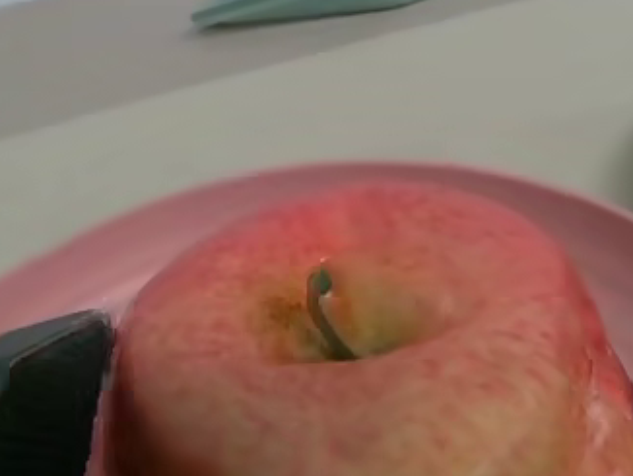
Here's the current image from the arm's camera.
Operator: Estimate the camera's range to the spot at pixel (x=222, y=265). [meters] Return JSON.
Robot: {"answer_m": 0.100}
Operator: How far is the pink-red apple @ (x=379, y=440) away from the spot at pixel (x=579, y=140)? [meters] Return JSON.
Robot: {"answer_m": 0.187}
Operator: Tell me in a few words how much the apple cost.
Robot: Can't tell from the photo
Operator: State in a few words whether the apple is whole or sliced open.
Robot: It looks whole
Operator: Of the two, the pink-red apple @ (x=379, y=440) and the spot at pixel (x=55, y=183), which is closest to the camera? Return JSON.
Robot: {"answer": "pink-red apple @ (x=379, y=440)"}
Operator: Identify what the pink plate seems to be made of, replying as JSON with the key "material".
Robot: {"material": "plastic"}
